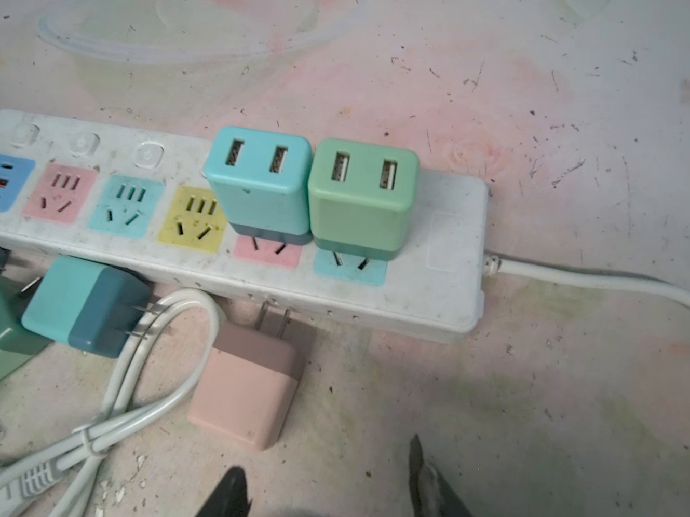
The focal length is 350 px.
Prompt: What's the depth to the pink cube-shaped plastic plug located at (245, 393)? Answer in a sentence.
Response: From where the picture was taken, the pink cube-shaped plastic plug located at (245, 393) is about 6.0 inches away.

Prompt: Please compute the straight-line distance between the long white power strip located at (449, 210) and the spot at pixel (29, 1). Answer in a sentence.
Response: The vector from the long white power strip located at (449, 210) to the spot at pixel (29, 1) has a length of 16.0 inches.

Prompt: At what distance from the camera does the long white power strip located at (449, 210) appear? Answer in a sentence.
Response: Seen from the camera, the long white power strip located at (449, 210) lies at a depth of 7.1 inches.

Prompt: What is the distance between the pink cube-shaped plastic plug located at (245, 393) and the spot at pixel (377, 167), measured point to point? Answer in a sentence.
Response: The vector from the pink cube-shaped plastic plug located at (245, 393) to the spot at pixel (377, 167) has a length of 4.2 inches.

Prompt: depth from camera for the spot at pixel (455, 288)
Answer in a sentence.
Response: Seen from the camera, the spot at pixel (455, 288) lies at a depth of 6.5 inches.

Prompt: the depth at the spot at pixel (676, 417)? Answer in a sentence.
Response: In this image, the depth of the spot at pixel (676, 417) is roughly 6.7 inches.

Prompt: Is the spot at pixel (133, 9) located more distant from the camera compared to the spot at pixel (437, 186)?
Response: Yes.

